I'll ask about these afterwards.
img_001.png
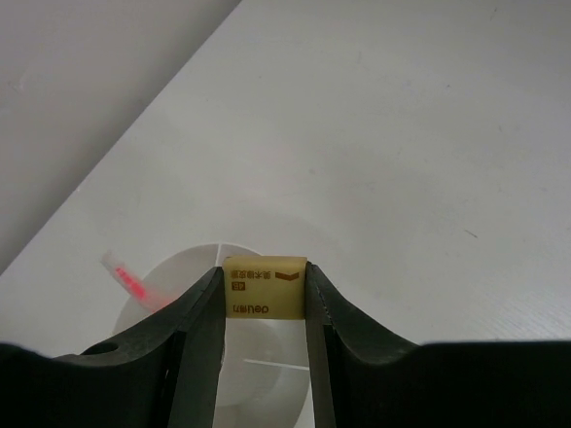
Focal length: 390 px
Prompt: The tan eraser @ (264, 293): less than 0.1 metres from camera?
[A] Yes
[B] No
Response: [B]

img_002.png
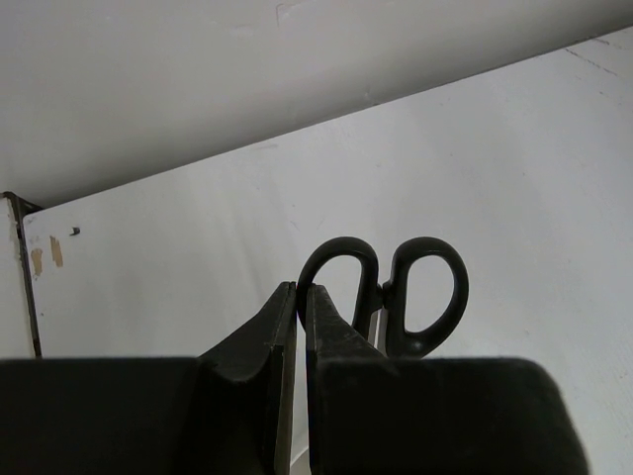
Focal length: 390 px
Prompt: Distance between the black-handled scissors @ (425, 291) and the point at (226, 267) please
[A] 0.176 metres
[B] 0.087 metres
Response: [A]

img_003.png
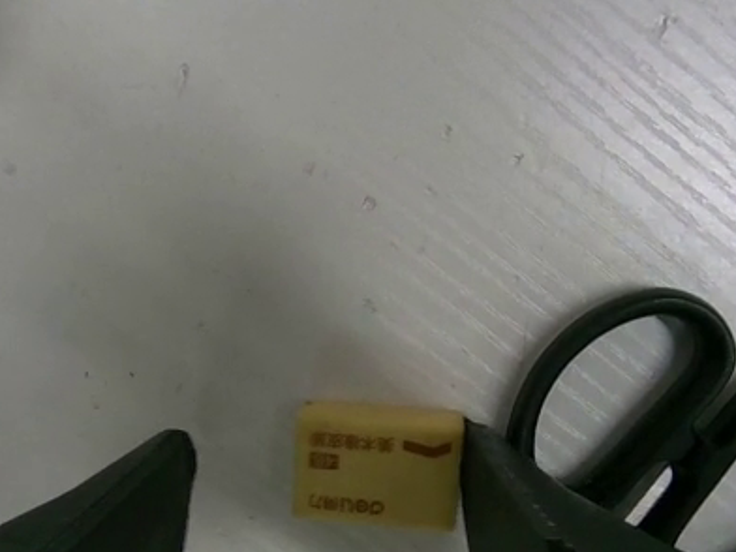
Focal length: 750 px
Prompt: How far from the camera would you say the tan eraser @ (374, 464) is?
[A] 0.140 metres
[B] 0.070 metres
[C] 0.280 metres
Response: [A]

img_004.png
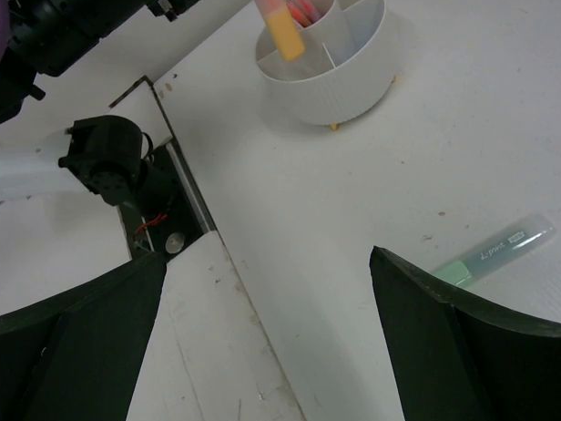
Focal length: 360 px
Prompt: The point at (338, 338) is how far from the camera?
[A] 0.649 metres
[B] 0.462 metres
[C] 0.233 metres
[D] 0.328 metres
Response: [D]

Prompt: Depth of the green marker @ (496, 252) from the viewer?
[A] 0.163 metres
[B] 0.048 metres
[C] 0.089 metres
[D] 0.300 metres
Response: [D]

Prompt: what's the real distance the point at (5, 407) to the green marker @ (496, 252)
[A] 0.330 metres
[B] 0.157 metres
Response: [A]

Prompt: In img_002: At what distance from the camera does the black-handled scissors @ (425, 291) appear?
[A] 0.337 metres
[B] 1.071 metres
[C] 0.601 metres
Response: [A]

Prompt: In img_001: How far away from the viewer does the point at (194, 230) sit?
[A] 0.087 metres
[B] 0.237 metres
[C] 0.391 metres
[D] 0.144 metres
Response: [C]

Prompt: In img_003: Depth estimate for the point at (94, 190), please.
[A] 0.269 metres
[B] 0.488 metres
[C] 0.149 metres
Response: [C]

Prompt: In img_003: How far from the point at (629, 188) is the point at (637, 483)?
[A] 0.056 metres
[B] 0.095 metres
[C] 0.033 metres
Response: [A]

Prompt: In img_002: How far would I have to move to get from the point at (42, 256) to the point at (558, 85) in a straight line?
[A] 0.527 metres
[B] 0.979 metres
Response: [A]

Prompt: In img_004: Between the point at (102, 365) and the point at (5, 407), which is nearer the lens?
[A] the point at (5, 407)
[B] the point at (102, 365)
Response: [A]

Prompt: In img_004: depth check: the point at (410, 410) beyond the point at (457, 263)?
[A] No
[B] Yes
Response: [A]

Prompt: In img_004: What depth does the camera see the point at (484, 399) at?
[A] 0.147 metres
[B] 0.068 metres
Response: [B]

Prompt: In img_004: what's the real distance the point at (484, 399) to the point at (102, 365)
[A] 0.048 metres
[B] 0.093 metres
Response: [B]

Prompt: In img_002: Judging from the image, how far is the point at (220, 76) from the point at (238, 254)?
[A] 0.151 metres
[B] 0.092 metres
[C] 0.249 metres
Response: [A]

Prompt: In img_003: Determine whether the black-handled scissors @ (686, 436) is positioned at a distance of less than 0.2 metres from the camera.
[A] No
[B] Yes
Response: [B]

